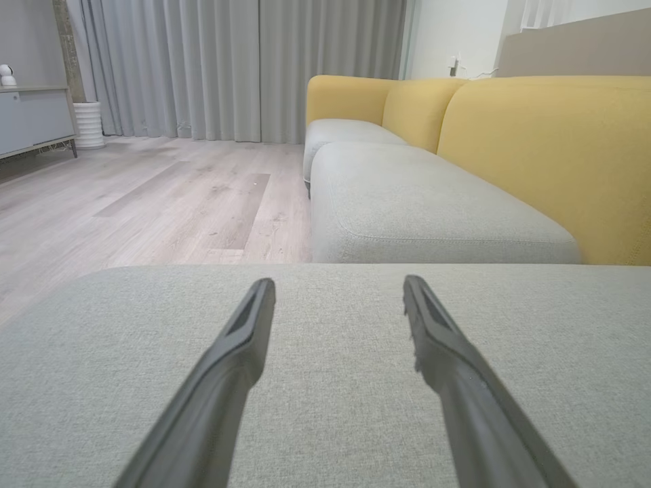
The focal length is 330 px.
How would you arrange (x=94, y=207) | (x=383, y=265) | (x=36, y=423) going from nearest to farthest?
(x=36, y=423), (x=383, y=265), (x=94, y=207)

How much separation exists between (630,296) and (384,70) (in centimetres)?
364.7

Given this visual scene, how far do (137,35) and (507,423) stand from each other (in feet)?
13.741

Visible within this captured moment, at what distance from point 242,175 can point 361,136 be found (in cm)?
92.3

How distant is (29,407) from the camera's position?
0.235 meters

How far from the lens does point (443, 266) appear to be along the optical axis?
0.479m

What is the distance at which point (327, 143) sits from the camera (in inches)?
65.28

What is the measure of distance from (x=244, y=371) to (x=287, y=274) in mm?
354

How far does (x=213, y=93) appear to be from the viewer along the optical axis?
3.478m

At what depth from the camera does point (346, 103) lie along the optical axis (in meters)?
2.761

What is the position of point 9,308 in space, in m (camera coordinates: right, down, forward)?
(-0.870, 0.176, 0.898)

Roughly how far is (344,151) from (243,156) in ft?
6.041

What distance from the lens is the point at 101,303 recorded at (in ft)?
1.191

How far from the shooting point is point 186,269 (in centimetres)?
44.2

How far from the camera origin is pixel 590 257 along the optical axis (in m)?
0.716

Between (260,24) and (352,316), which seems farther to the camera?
(260,24)

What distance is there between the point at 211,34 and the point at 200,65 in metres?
0.299

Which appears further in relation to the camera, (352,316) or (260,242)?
(260,242)

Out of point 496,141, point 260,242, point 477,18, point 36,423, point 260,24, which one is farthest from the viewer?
point 260,24

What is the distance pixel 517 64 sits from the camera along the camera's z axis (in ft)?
5.068

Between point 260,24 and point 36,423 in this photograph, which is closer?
point 36,423

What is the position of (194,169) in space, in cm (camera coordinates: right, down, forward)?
(-93.3, -53.5, 242.5)

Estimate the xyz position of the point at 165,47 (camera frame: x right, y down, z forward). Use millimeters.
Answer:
(-1561, -1922, 3301)
